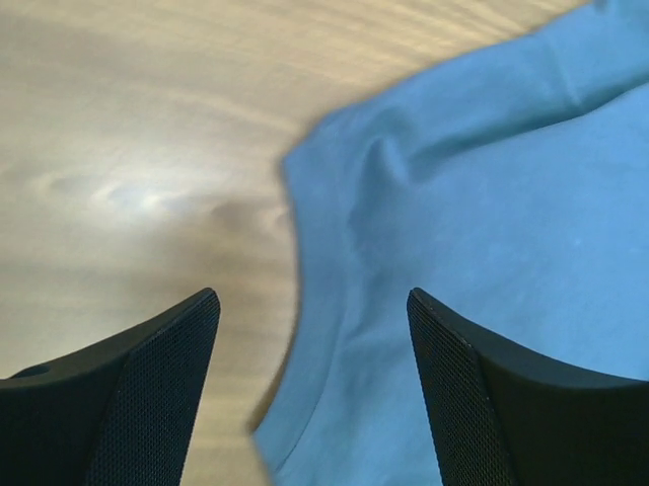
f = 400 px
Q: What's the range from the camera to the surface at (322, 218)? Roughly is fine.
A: Depth: 24 cm.
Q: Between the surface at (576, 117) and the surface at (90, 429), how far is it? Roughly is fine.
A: Just about 34 cm.
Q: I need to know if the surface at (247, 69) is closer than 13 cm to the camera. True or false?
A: false
